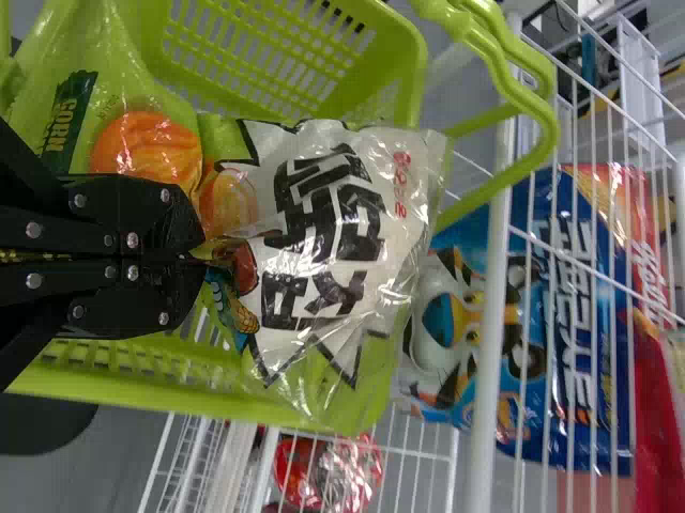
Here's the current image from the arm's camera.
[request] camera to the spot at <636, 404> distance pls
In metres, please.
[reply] Roughly 0.291 metres.
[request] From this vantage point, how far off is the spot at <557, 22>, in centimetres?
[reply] That's 241.3 centimetres.
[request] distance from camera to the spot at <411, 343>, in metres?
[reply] Roughly 0.443 metres.
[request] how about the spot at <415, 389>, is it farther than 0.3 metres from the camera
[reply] yes
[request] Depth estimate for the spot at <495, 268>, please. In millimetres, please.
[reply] About 248 millimetres.
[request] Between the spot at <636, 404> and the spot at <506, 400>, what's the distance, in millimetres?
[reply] Somewhere around 101 millimetres.
